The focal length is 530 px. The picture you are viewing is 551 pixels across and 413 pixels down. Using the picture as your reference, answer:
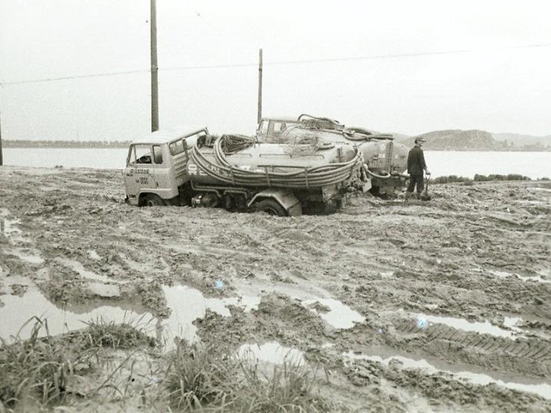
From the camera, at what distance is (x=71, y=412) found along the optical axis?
3772mm

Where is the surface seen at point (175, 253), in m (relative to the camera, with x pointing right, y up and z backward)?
(-1.75, -0.83, -9.22)

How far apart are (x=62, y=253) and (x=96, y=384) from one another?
5549 mm

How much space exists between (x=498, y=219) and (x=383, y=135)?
5.39 metres

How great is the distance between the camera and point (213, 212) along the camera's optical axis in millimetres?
12880

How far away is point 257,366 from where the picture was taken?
4.98 meters

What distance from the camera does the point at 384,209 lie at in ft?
42.4

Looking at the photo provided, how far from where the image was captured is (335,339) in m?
5.72

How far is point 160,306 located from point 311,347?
2.33 metres

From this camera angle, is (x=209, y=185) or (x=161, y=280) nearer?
(x=161, y=280)

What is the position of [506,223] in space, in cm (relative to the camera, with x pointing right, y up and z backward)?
(499, -36, -1141)

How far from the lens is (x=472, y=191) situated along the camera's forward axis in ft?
58.2

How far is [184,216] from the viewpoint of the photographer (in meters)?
12.4

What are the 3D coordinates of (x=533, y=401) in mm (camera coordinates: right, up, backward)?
(2131, -1612, -4364)

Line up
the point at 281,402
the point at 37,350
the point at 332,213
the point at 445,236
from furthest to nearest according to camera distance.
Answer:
the point at 332,213 → the point at 445,236 → the point at 37,350 → the point at 281,402

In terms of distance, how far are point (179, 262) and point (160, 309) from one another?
6.60 feet

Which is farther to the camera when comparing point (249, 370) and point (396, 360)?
point (396, 360)

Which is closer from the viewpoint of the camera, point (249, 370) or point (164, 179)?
point (249, 370)

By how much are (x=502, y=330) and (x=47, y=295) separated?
5.86m

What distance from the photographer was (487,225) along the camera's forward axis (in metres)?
11.0

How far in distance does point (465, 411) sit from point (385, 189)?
38.7ft

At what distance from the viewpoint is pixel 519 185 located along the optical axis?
20.7 m

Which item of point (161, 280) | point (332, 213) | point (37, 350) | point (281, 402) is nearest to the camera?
point (281, 402)
